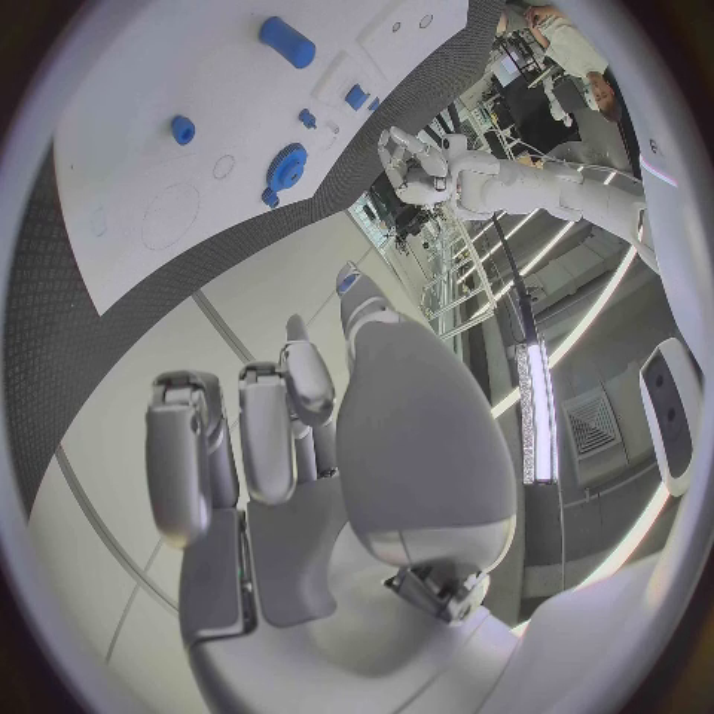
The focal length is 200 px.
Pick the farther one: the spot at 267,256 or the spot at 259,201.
The spot at 267,256.
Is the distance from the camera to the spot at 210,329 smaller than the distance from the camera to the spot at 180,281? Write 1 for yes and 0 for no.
0
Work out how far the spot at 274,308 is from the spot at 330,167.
87.0cm.
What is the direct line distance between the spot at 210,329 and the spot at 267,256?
44.6cm.
